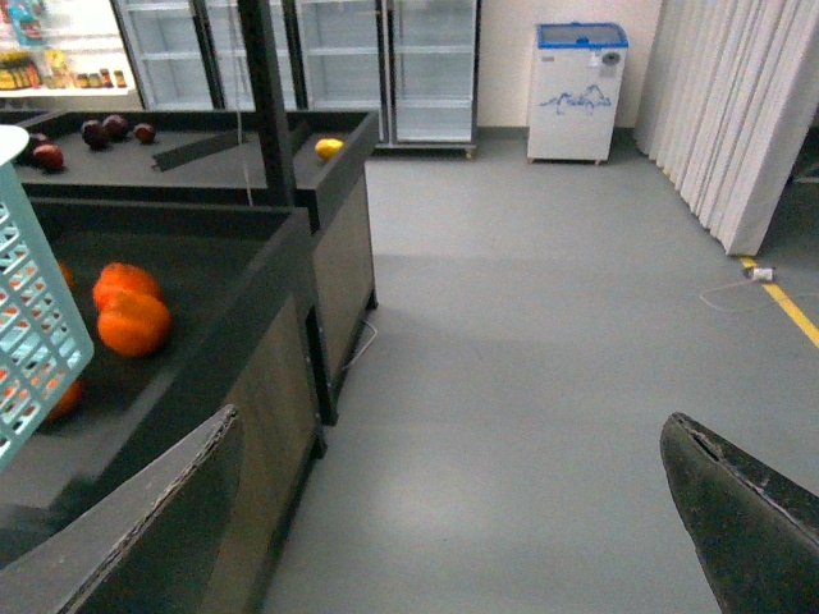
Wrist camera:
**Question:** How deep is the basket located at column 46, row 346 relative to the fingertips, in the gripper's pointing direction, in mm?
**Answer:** Roughly 246 millimeters ahead of the tips.

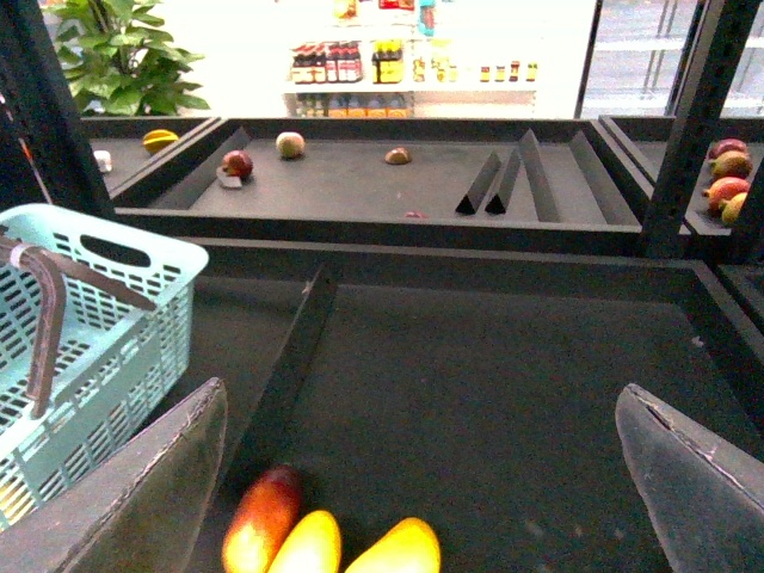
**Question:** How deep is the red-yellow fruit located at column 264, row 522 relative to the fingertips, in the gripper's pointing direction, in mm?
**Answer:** Roughly 200 millimeters ahead of the tips.

